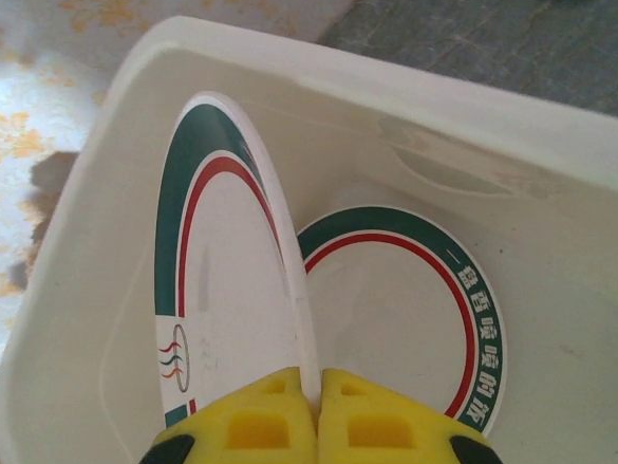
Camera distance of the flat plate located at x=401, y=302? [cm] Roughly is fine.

It's about 27 cm away.

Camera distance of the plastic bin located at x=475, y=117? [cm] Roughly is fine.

It's about 11 cm away.

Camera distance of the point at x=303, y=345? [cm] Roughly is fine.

It's about 8 cm away.

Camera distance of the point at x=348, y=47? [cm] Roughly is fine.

It's about 35 cm away.

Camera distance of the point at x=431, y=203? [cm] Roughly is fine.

It's about 28 cm away.

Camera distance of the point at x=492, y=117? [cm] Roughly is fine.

It's about 10 cm away.

